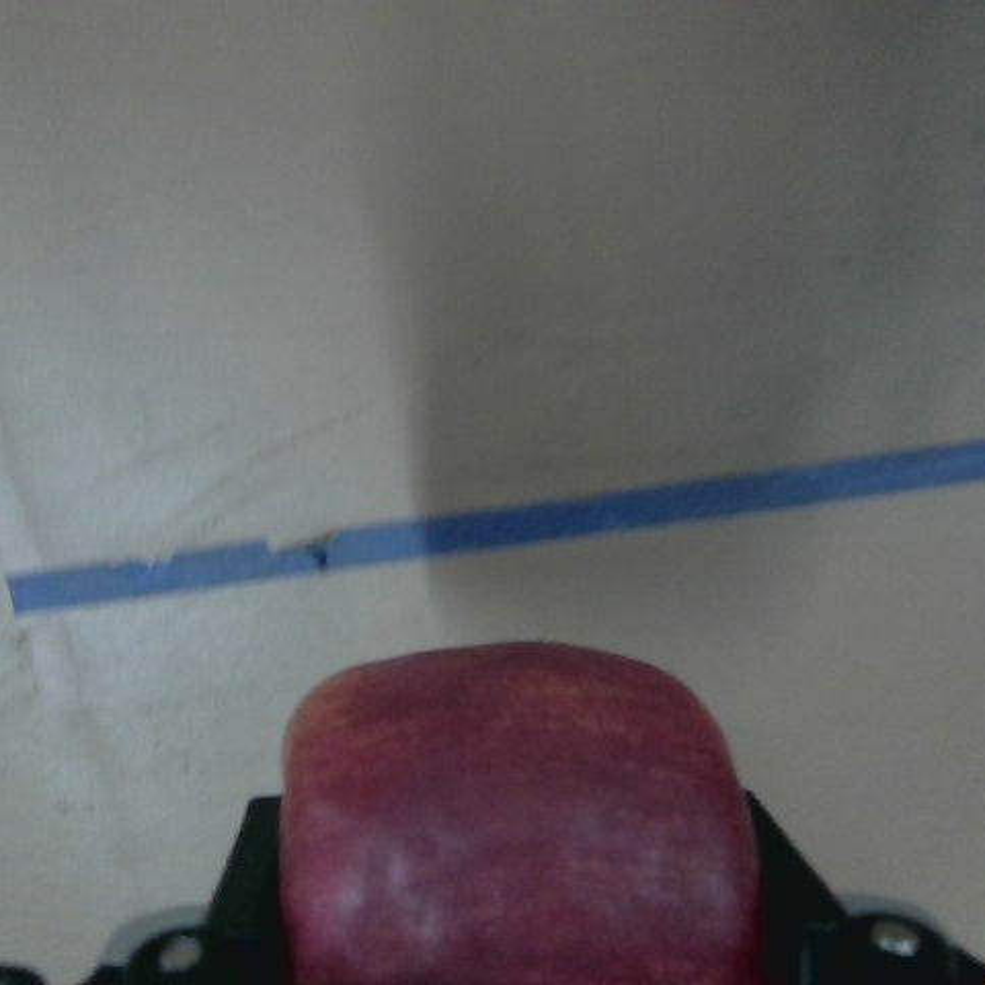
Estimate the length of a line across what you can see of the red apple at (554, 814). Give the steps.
Physical span ≈ 6.2 cm
Endpoints: (282, 814), (747, 814)
Span in the image = 747 - 282 = 465 px
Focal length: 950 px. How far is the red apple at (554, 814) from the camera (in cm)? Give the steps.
Distance = focal length · physical span / span in the image = 950 · 6.2 / 465 = 12.7 cm
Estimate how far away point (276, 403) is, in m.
0.199
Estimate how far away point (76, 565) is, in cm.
21.2
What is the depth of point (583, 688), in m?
0.134
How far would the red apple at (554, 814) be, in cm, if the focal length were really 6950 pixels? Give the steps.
Distance = focal length · physical span / span in the image = 6950 · 6.2 / 465 = 92.7 cm
